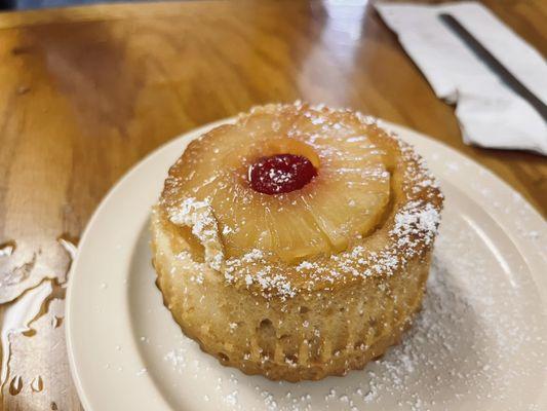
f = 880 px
From the lens, the pineapple upside down cake @ <295, 240> is about 27.4 cm away.
The pineapple upside down cake @ <295, 240> has a width of 9.5 cm.
Physically, the red cherry on cake @ <280, 174> is about 2.3 cm in length.
